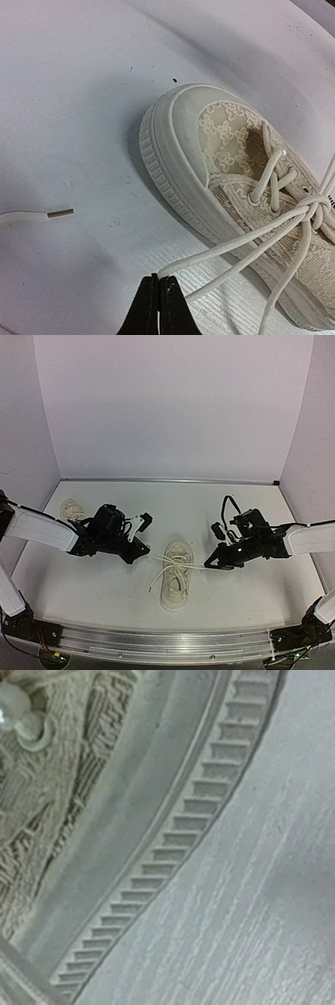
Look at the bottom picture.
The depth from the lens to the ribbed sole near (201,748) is 13.2 cm.
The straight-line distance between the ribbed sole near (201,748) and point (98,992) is 9.0 cm.
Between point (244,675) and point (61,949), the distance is 8.3 cm.
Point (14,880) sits 13.2 cm from the camera.
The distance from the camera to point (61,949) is 15.3 cm.
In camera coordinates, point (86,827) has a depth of 12.7 cm.
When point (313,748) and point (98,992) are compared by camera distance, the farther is point (98,992).
